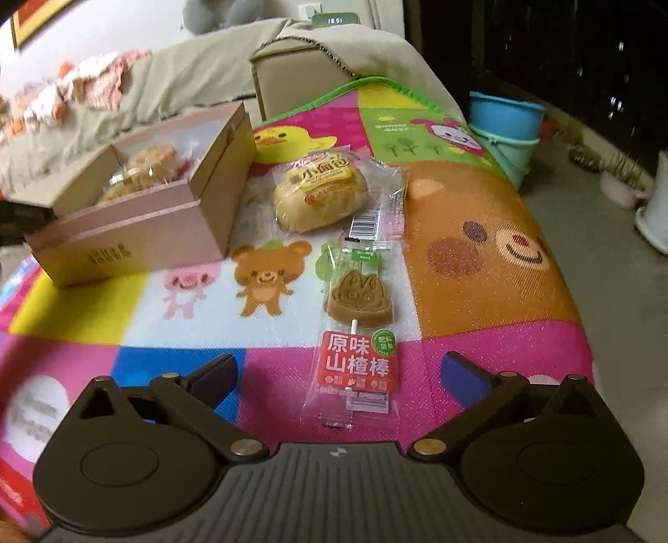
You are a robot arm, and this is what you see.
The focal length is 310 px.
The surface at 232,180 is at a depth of 25 centimetres.
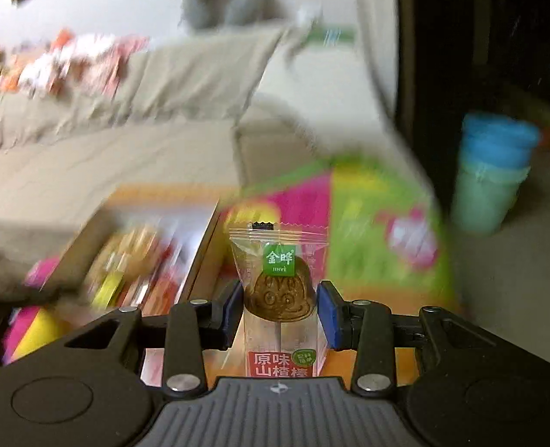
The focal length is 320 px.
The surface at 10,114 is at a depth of 117 centimetres.
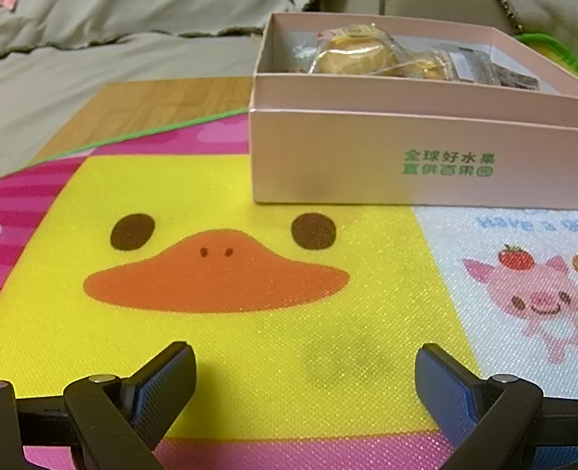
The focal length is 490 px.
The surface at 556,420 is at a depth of 8 centimetres.
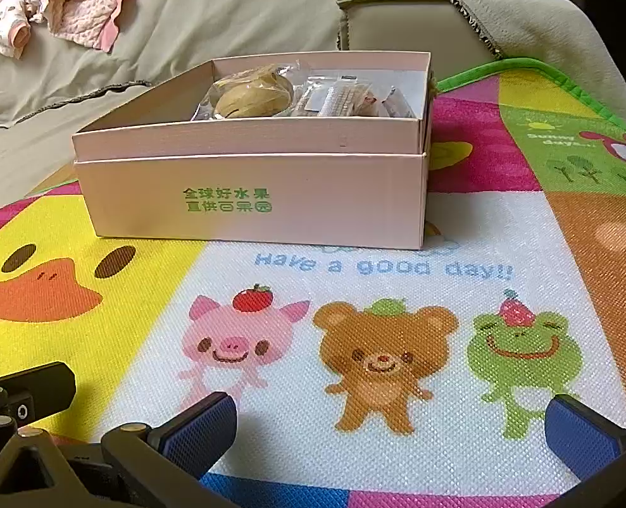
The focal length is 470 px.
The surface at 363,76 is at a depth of 35 centimetres.
